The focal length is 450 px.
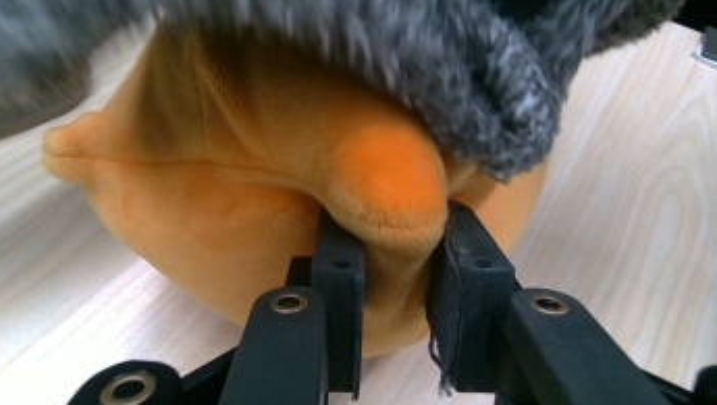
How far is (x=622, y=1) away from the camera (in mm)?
90

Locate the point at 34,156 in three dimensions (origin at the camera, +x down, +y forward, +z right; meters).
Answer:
(-0.020, 0.193, -0.141)

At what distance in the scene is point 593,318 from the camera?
0.219 feet

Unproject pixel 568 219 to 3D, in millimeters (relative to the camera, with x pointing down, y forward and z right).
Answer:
(8, 209, 97)

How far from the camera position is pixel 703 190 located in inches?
9.16

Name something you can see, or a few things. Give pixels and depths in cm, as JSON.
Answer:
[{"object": "orange plush", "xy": [227, 221], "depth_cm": 10.1}, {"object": "grey cloth", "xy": [381, 25], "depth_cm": 6.6}]

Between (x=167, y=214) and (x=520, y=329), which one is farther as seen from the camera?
(x=167, y=214)

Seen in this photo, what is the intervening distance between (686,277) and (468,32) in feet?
0.599

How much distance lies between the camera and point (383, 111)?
0.261 ft

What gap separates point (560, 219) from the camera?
208 mm

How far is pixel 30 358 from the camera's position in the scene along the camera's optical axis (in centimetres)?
14.3

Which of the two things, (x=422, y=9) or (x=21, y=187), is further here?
(x=21, y=187)

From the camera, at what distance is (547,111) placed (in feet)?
0.274

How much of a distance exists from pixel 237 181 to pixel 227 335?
79 millimetres

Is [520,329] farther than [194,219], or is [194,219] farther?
[194,219]

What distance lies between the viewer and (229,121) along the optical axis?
9.7 centimetres

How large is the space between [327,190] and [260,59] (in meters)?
0.028

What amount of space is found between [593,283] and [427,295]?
12.6cm
